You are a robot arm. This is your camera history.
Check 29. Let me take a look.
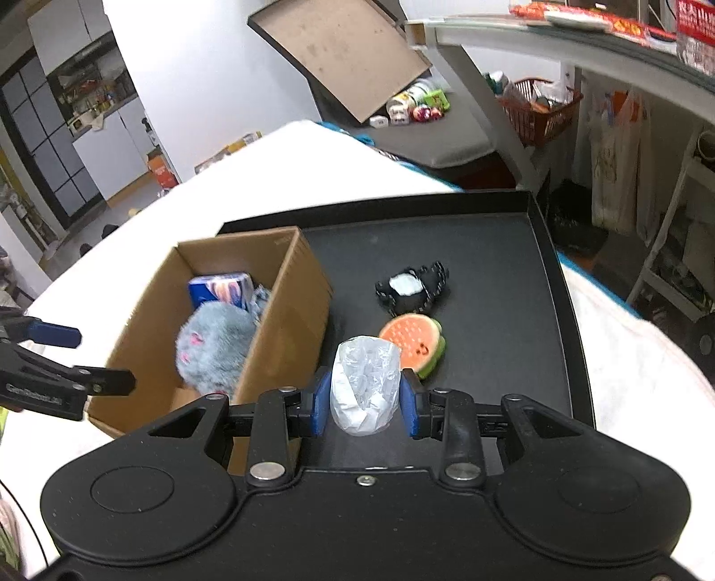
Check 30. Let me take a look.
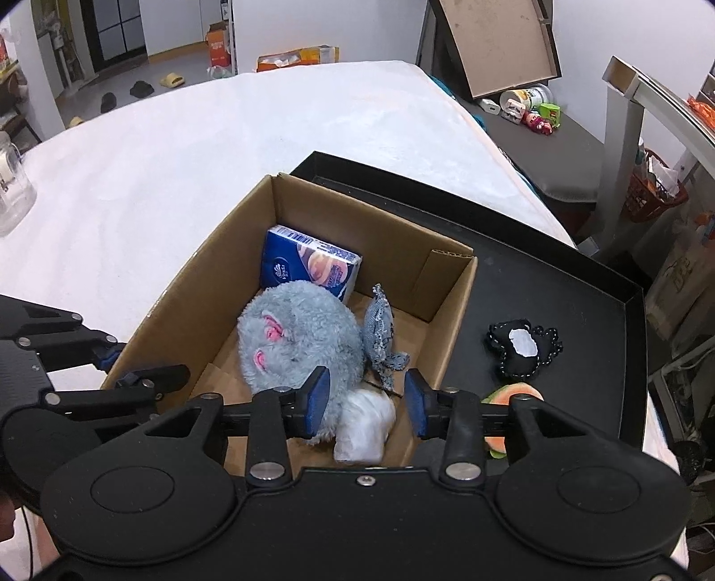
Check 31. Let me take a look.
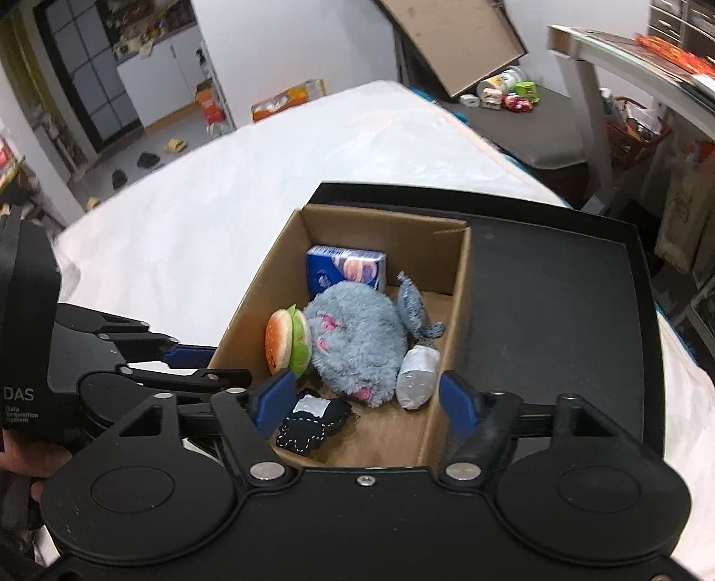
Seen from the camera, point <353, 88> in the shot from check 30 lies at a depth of 52.2 centimeters.
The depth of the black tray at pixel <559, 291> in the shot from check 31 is 31.3 centimeters.
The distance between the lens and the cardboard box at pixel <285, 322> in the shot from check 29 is 23.4 centimeters.
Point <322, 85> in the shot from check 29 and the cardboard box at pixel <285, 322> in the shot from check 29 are 68.2 centimeters apart.
